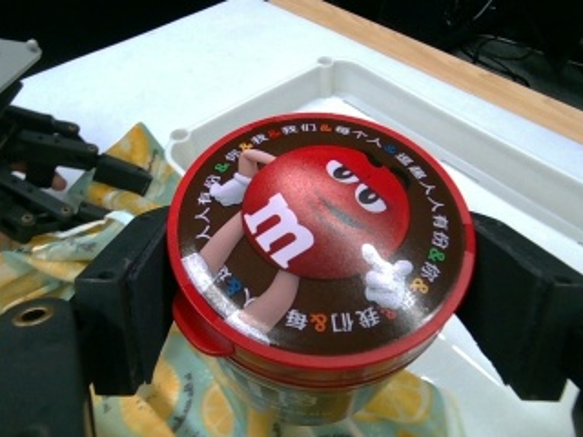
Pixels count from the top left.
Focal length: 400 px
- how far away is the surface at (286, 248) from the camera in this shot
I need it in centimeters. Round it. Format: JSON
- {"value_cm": 8}
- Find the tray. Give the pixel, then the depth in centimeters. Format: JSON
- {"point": [531, 172], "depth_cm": 30}
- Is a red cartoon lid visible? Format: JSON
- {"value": true}
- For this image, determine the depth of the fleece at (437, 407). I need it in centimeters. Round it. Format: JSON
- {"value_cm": null}
